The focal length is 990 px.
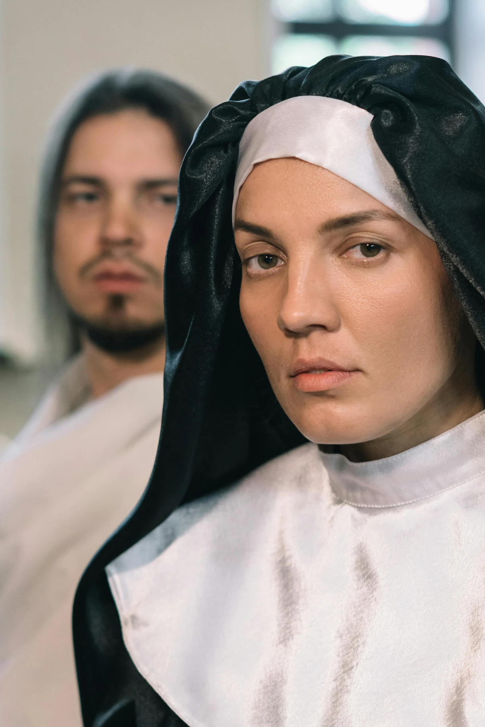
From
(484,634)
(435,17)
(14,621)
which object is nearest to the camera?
(484,634)

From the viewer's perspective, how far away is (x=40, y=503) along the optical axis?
2426mm

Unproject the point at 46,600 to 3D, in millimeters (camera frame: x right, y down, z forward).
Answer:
(-440, 529, 2244)

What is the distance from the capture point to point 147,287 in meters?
2.45

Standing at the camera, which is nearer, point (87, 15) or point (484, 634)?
point (484, 634)

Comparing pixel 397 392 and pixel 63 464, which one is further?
pixel 63 464

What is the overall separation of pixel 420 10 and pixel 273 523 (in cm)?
521

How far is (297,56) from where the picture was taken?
19.6 ft

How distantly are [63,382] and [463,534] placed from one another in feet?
5.25

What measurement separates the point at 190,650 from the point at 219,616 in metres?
0.07

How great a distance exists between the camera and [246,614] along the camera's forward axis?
61.2 inches

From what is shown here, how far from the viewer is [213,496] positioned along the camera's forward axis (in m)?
1.74

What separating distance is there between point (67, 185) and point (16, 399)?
2.94 meters

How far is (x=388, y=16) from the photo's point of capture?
6099 mm

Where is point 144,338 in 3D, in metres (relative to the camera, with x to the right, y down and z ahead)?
(-0.25, -0.06, 2.50)

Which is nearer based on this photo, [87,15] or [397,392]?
[397,392]

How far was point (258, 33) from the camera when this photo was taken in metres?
5.22

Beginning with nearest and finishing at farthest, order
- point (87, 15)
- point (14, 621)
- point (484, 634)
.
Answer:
1. point (484, 634)
2. point (14, 621)
3. point (87, 15)

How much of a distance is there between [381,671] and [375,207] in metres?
0.64

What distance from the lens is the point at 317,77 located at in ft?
4.74

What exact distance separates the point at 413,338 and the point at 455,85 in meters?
0.36

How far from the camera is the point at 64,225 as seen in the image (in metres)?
2.55

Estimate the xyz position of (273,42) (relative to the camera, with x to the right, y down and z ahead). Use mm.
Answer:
(179, -1837, 5659)
